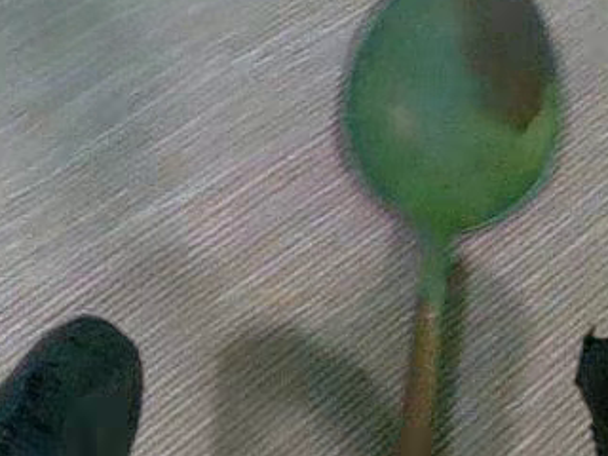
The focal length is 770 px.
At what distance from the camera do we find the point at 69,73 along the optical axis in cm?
16.1

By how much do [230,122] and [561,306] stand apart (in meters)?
0.071

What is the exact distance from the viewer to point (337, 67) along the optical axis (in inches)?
6.31

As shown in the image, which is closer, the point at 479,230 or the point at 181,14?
the point at 479,230

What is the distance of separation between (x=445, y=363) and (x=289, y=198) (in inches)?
1.65

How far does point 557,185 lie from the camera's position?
0.146 metres

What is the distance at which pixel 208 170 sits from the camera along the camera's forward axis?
0.486 feet

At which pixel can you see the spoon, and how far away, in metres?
[436,228], 0.139 metres

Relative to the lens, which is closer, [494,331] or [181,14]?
[494,331]

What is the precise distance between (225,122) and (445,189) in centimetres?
4.5

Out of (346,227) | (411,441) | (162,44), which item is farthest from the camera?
(162,44)

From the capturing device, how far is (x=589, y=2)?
0.169m

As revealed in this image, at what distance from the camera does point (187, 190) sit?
146mm

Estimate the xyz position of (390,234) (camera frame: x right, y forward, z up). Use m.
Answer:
(0.016, 0.140, -0.001)

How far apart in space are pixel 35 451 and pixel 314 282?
0.072m

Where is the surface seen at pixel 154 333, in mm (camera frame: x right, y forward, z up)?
(-25, 131, -18)

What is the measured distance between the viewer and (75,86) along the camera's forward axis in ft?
0.522

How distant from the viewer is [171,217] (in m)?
0.143
